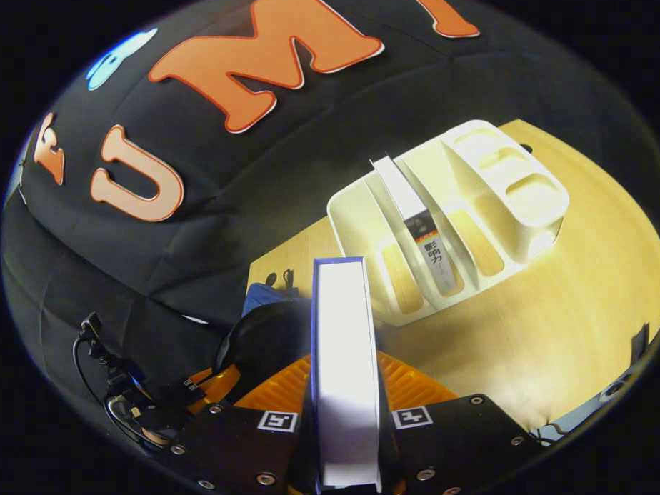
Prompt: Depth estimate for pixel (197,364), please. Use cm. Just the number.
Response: 75.7

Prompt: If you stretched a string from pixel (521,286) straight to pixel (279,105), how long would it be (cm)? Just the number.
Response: 55.7

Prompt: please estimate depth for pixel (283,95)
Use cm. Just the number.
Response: 32.0

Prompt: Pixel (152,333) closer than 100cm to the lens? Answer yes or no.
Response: yes

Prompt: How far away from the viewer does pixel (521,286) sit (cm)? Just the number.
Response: 27.4

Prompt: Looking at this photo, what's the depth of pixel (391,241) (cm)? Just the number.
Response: 49.2

